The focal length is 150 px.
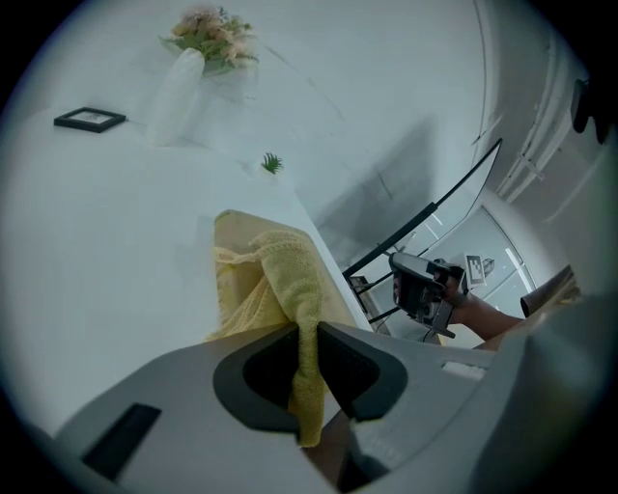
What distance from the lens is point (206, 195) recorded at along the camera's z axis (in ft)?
0.730

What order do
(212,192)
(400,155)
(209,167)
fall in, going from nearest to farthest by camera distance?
(212,192)
(209,167)
(400,155)

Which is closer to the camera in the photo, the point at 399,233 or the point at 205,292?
the point at 205,292

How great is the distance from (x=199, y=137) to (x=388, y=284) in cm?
245.0

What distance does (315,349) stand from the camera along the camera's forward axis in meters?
0.094

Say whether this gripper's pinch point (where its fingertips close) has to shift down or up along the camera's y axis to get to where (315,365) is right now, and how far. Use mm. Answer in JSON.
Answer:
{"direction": "down", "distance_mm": 34}

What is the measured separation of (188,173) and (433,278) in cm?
48.0

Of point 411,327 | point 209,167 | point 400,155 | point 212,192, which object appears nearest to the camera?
point 212,192

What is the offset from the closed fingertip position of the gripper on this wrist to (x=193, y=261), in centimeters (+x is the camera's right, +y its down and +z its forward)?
(-14.1, -3.7, 3.4)

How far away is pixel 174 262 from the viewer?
0.126 metres

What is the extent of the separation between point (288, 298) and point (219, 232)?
116mm

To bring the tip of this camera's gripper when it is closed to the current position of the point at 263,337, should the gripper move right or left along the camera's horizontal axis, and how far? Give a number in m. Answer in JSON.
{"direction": "left", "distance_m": 0.034}

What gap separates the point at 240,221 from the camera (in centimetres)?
17.2

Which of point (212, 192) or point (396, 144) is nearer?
point (212, 192)

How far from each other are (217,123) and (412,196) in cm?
128.7

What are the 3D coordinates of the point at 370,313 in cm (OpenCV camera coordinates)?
(90.6, 94.9, 190.8)

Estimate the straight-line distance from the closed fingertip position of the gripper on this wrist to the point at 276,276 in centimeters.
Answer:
4.5

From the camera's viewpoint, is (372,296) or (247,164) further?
(372,296)

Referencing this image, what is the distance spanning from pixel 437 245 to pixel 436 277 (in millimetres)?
2121

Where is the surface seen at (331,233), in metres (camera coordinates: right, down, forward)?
(0.159, -0.097, 0.950)

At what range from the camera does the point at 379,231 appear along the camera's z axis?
1.250m

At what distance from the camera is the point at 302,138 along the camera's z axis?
40.8 centimetres

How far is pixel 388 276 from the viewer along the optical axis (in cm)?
173.6

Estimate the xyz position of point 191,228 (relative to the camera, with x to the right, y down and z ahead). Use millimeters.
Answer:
(-158, -27, 168)

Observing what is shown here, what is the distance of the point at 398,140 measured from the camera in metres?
0.521

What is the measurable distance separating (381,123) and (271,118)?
0.430m

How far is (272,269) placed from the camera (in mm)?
114
